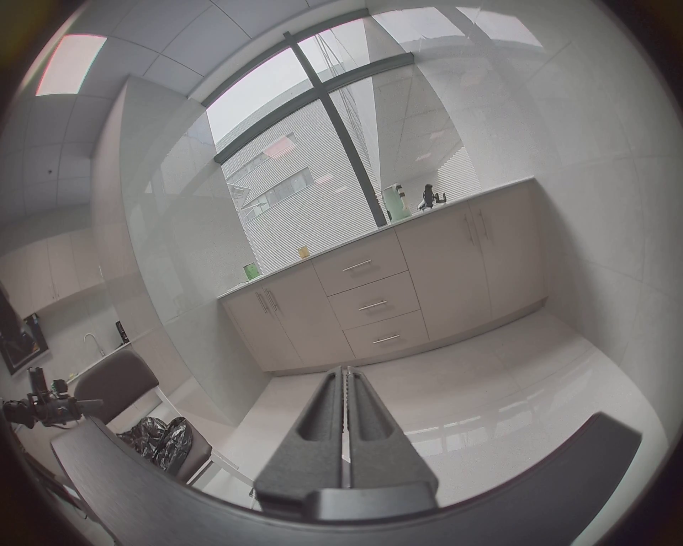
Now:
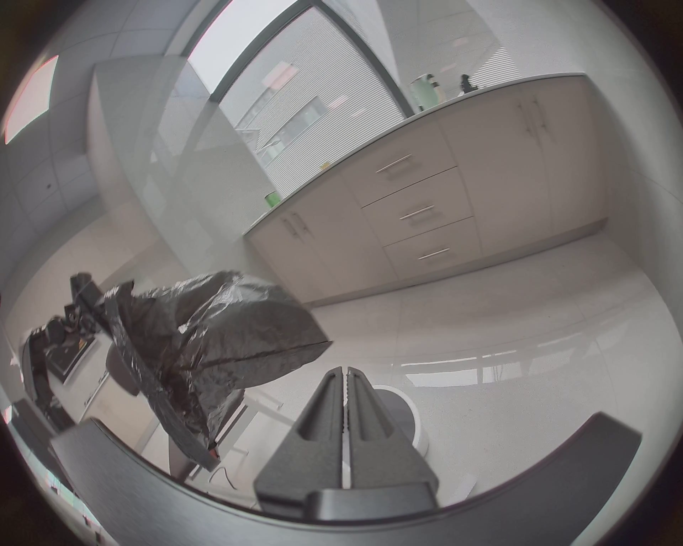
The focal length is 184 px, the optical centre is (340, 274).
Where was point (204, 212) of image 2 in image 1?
[186, 270]
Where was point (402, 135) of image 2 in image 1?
[367, 243]
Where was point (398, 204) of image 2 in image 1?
[358, 297]
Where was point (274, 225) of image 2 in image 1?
[249, 297]
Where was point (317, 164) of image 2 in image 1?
[295, 244]
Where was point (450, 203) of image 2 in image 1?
[401, 299]
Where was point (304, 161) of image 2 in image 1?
[284, 239]
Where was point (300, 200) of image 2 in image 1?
[276, 281]
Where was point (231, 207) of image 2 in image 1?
[211, 270]
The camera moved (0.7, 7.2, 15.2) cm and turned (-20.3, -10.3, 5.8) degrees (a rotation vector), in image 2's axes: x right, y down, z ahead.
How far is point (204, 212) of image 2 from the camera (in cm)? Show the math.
Same point in image 1: (186, 270)
Lens distortion: too large to triangulate
Depth ≈ 92.5 cm
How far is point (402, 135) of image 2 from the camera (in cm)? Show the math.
Same point in image 1: (367, 243)
Lens distortion: too large to triangulate
Depth ≈ 58.5 cm
